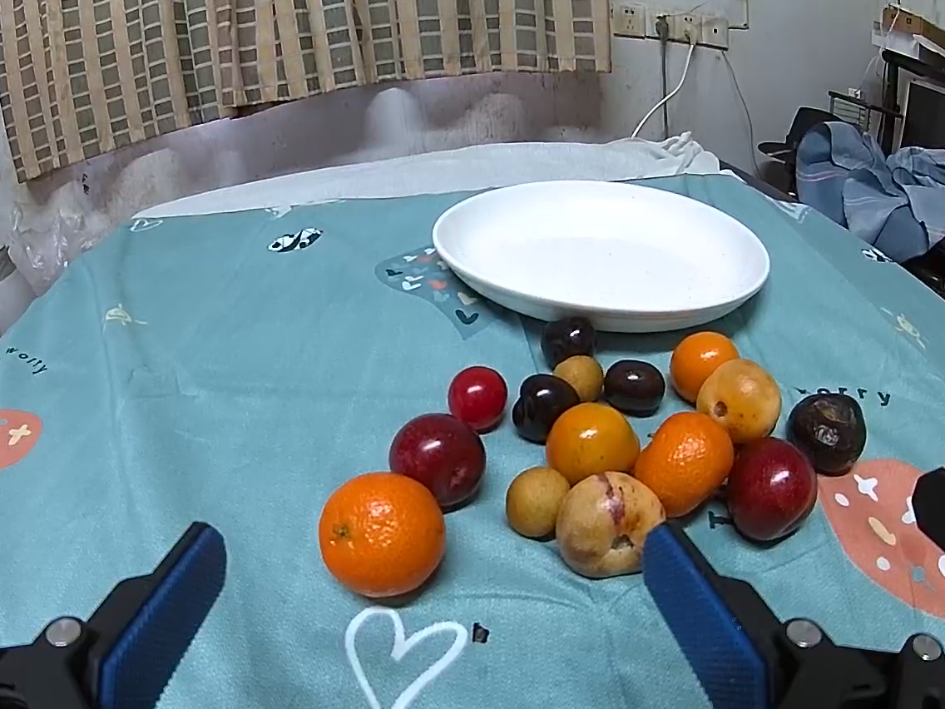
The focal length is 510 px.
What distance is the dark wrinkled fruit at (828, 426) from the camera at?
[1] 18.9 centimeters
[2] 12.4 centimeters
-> 1
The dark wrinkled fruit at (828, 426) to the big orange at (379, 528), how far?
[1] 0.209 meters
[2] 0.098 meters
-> 1
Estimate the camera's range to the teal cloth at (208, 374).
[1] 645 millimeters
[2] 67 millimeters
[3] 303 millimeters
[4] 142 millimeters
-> 3
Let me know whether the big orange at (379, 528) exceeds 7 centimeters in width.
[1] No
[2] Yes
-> 1
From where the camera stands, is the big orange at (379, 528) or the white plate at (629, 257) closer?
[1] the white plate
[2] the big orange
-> 2
